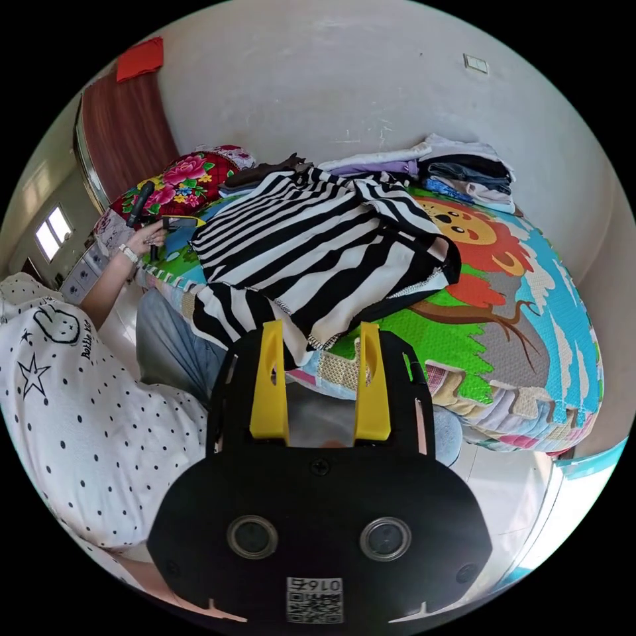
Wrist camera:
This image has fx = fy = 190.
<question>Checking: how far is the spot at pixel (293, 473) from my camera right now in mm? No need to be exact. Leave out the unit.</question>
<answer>43</answer>
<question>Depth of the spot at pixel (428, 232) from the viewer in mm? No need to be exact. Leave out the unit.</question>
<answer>316</answer>
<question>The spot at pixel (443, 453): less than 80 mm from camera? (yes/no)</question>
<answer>No.</answer>
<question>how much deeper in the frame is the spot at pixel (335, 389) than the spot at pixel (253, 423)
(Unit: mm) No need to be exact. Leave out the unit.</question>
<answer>240</answer>
